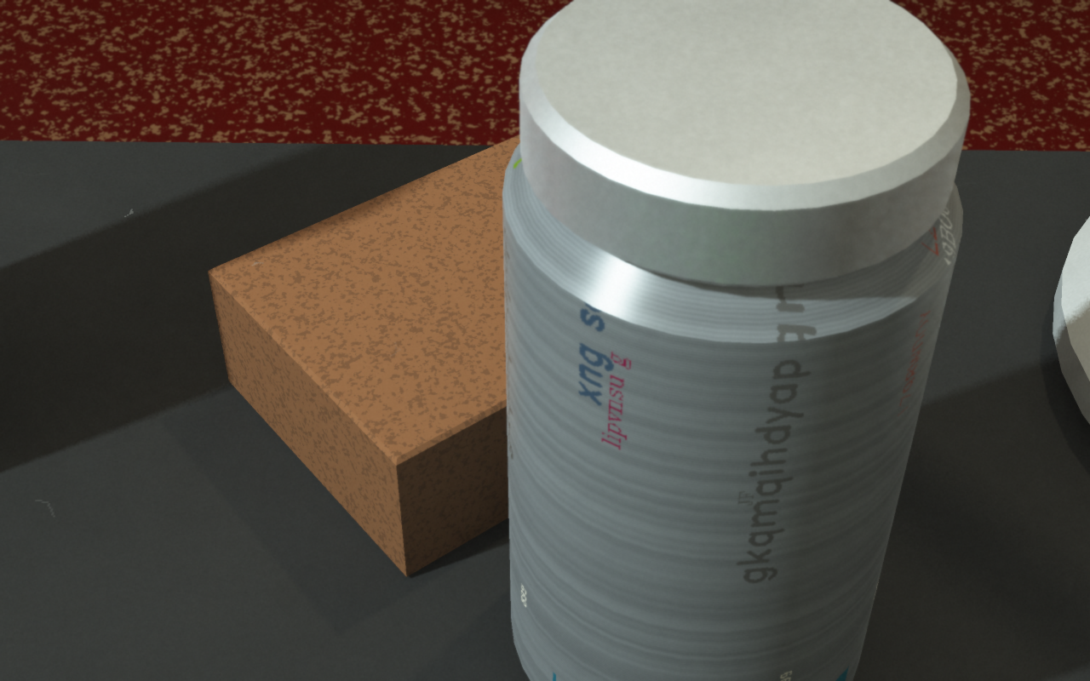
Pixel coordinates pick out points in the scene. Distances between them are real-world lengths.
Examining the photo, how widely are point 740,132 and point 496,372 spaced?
0.106 metres

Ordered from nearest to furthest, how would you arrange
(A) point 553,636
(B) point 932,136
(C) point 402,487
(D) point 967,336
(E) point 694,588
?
(B) point 932,136 < (E) point 694,588 < (A) point 553,636 < (C) point 402,487 < (D) point 967,336

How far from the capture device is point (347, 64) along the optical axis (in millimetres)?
2032

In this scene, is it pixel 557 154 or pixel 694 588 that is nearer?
pixel 557 154

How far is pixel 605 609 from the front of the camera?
0.720 ft

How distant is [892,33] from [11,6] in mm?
2165

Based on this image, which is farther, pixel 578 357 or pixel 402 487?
pixel 402 487

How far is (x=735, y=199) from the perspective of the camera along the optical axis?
0.168 meters

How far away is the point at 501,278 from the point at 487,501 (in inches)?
1.75

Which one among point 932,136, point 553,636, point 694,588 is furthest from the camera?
point 553,636

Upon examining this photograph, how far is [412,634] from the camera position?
26.7 cm

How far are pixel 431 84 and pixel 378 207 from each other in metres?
1.718

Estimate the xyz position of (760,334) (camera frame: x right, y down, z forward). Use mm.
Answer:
(26, -1, 178)

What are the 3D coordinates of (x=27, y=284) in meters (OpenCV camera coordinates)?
(-0.119, -0.013, 0.340)

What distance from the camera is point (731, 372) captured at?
18.1 centimetres

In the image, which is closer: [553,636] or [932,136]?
[932,136]

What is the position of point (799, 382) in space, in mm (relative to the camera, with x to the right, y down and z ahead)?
(31, 5, 183)

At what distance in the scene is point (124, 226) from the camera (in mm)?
356

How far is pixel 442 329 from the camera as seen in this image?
281 millimetres

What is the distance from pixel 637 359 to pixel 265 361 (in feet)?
0.407

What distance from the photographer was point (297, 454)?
0.298 meters

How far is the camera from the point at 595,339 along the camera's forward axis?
186 millimetres

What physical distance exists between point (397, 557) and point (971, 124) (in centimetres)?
177.9
